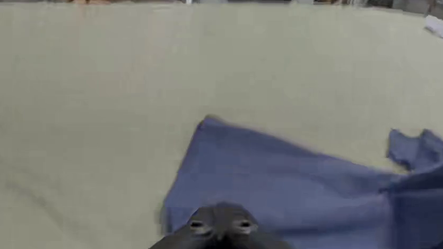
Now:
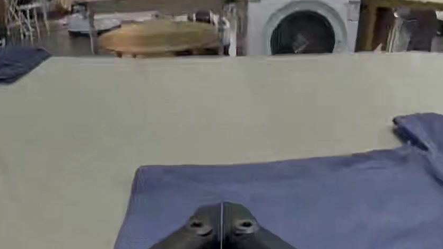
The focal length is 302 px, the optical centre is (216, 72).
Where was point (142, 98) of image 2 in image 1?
[85, 45]
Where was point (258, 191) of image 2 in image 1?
[196, 146]
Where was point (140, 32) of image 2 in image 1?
out of view
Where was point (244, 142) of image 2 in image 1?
[186, 92]
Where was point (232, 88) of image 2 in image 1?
[179, 34]
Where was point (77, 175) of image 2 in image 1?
[11, 129]
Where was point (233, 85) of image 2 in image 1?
[181, 32]
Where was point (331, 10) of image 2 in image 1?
out of view
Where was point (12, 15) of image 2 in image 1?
out of view
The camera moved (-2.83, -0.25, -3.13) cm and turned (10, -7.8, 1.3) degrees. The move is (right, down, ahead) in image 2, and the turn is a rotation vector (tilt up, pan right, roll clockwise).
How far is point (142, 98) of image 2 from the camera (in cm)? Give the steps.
Same point in image 1: (85, 45)
Lens distortion: too large to triangulate
Estimated depth ≈ 67.9 cm
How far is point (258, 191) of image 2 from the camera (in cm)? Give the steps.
Same point in image 1: (196, 146)
Lens distortion: too large to triangulate
Estimated depth ≈ 38.4 cm
